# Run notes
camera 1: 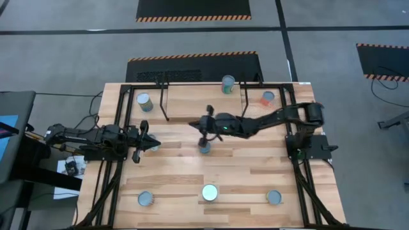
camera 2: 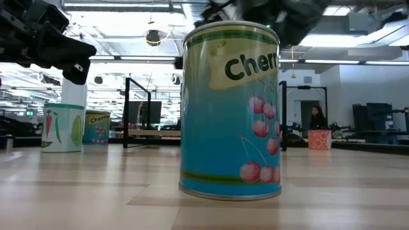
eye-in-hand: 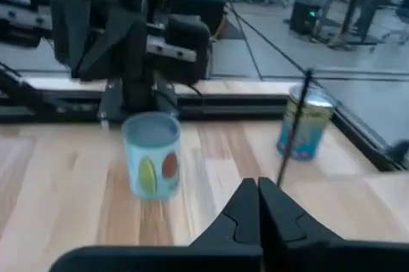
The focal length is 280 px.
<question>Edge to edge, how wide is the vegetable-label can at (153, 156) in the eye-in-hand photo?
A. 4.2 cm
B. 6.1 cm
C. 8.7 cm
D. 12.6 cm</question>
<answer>B</answer>
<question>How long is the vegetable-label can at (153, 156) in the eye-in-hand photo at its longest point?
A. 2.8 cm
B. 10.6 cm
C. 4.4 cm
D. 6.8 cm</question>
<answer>B</answer>
